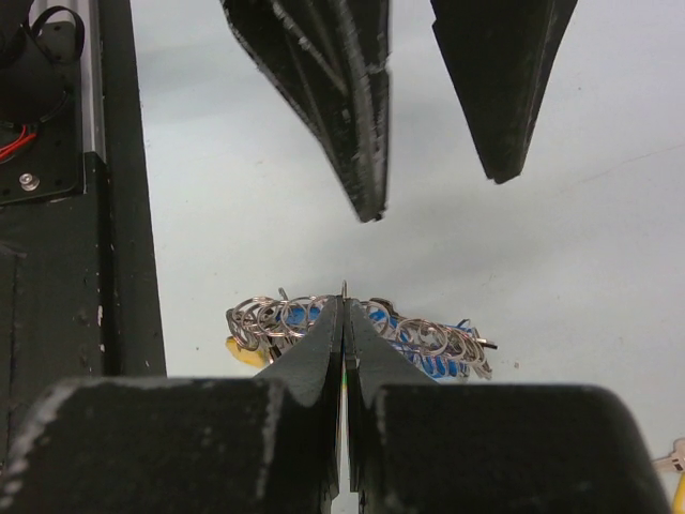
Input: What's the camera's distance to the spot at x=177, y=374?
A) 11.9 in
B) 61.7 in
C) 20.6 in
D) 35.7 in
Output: A) 11.9 in
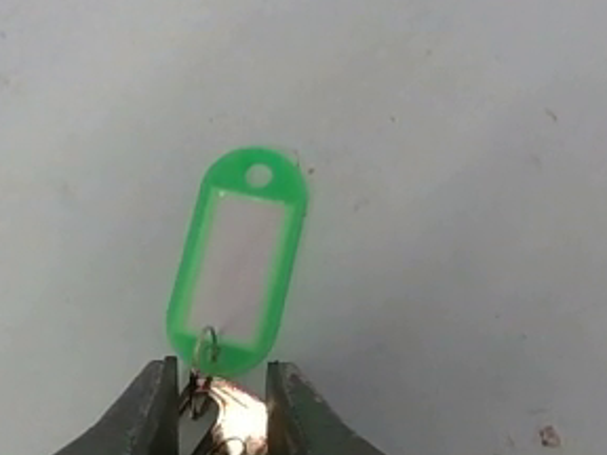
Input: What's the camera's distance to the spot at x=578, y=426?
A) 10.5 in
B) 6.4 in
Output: B) 6.4 in
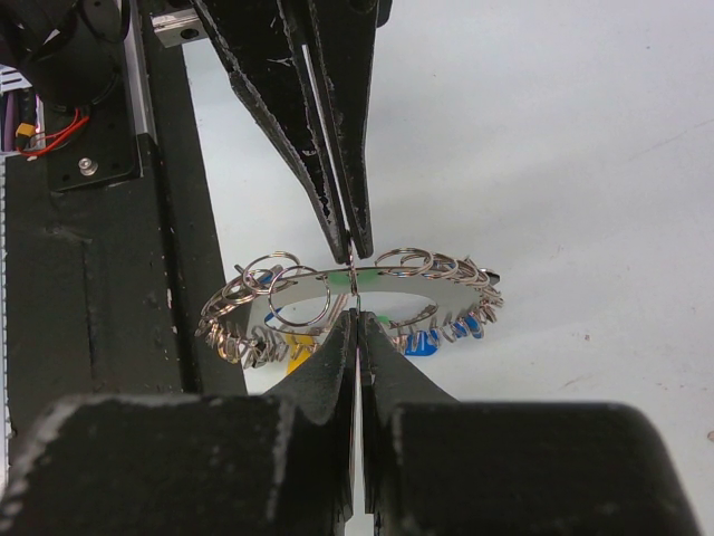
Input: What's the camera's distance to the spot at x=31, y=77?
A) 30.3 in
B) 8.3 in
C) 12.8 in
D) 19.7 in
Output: C) 12.8 in
